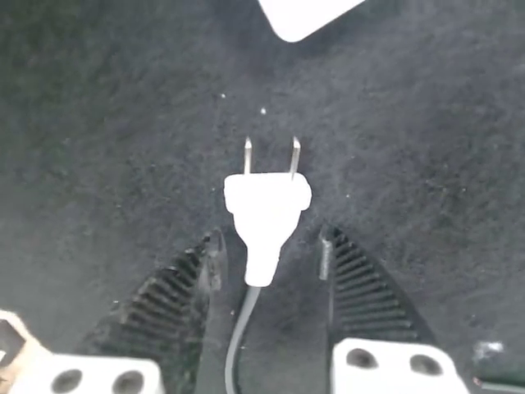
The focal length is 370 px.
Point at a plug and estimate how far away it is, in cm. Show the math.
Position in the image: (267, 203)
Opposite edges: (234, 217), (310, 199)
Size in pixels = √((310 - 234)² + (217 - 199)²) = 78 px
True size ≈ 2.5 cm
Distance from the camera = focal length · true size / size in pixels = 370 · 2.5 / 78 = 11.9 cm
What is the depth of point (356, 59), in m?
0.10
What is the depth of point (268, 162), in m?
0.11
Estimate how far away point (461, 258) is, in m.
0.13
